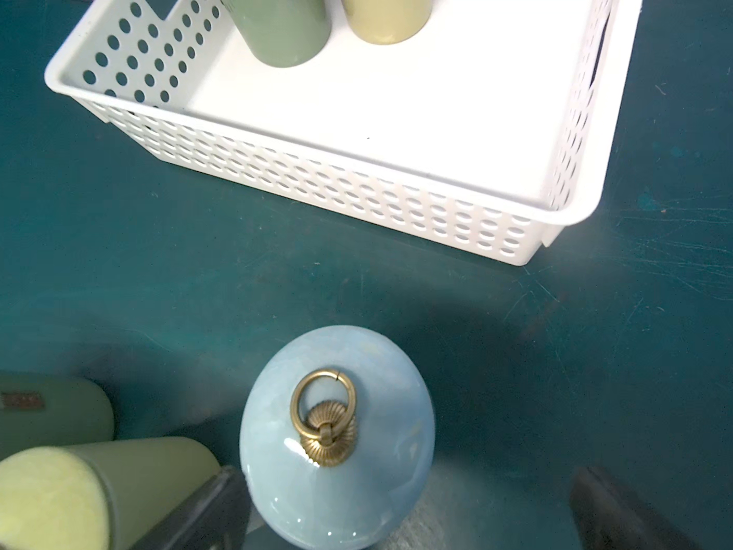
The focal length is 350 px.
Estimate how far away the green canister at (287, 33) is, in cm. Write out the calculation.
Actual span ≈ 7.4 cm
Opposite edges: (241, 33), (330, 33)
Span in the image = 330 − 241 = 89 px
Distance = focal length × actual span ÷ span in the image = 350 × 7.4 ÷ 89 = 29.1 cm
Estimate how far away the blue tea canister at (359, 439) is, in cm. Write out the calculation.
Actual span ≈ 8.1 cm
Opposite edges: (240, 439), (434, 439)
Span in the image = 434 − 240 = 194 px
Distance = focal length × actual span ÷ span in the image = 350 × 8.1 ÷ 194 = 14.6 cm
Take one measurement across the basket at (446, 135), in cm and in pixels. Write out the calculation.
Actual span ≈ 32.3 cm
Opposite edges: (125, 132), (613, 132)
Span in the image = 613 − 125 = 488 px
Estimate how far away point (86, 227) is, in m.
0.287
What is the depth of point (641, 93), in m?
0.275
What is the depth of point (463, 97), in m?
0.291
